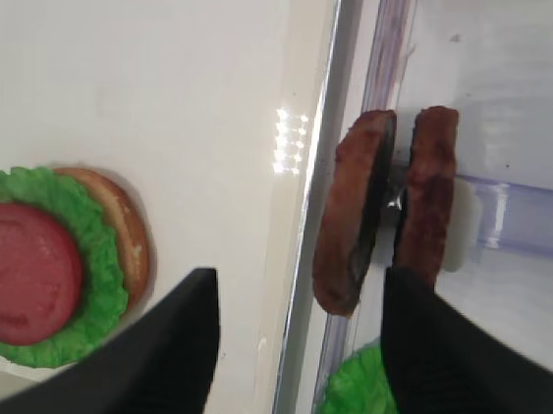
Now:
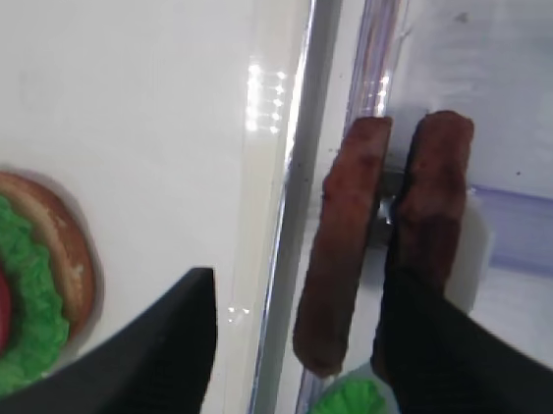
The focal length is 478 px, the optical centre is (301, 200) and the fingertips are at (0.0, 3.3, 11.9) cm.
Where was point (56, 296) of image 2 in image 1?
[119, 270]
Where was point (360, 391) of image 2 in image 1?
[374, 358]
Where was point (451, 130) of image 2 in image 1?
[441, 118]
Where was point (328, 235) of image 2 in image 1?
[339, 187]
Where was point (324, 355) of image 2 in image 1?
[337, 284]
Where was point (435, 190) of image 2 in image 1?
[432, 160]
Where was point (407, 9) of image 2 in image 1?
[411, 33]
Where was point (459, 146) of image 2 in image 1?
[448, 129]
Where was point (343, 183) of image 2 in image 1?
[351, 149]
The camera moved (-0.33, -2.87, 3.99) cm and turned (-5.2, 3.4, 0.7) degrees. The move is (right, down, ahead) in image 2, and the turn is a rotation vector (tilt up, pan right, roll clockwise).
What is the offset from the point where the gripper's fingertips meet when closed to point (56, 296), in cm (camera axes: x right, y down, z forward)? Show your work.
In image 1: (119, 270)
Lens distortion: small
Corrected for the turn = (119, 270) rotated by (5.2, -3.4, -0.7) degrees = (88, 230)
Disparity in y = 230 − 296 = -66 px
Pixels from centre = 230 − 200 = 30 px
Depth = (focal length × move down − pixels from centre × move ahead) / disparity = (478 × (-2.87) − 30 × 3.99) / (-66) = (-1371.86 − 119.7) / (-66) = -1491.56 / (-66) = 22.6 cm
Right of the camera ≈ -11.4 cm
Down from the camera ≈ 4.5 cm
From the fingertips = (right, down, depth) − fingertips = (-11.4, 4.5, 22.6) − (0.0, 3.3, 11.9) = (-11.4, 1.2, 10.7) cm
Between the fingers? no
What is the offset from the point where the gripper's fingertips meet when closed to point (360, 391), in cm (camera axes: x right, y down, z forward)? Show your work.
In image 1: (374, 358)
Lens distortion: small
Corrected for the turn = (374, 358) rotated by (5.2, -3.4, -0.7) degrees = (345, 309)
Disparity in y = 309 − 391 = -82 px
Pixels from centre = 309 − 200 = 109 px
Depth = (focal length × move down − pixels from centre × move ahead) / disparity = (478 × (-2.87) − 109 × 3.99) / (-82) = (-1371.86 − 434.91) / (-82) = -1806.77 / (-82) = 22.0 cm
Right of the camera = (x − centre x) × depth / focal length = (360 − 301) × 22.0 / 478 = 2.7 cm
Down from the camera = (y − centre y) × depth / focal length = (391 − 200) × 22.0 / 478 = 8.8 cm
From the fingertips = (right, down, depth) − fingertips = (2.7, 8.8, 22.0) − (0.0, 3.3, 11.9) = (2.7, 5.5, 10.1) cm
Between the fingers? no
